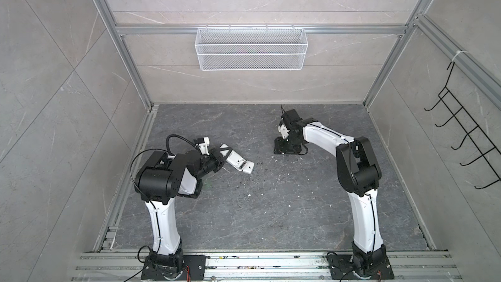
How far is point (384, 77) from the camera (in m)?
1.108
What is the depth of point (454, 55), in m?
0.722
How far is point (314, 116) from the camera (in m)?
1.182
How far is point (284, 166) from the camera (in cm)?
99.5
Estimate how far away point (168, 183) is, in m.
0.541
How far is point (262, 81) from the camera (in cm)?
115.8
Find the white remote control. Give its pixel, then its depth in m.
(235, 159), 0.941 m
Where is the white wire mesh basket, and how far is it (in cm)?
(229, 47), 97.7 cm
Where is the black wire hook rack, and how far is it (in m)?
(447, 96), 0.781 m
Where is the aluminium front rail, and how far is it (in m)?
(268, 268), 0.764 m
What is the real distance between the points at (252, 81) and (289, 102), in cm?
24.9
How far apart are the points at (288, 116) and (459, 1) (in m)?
0.661
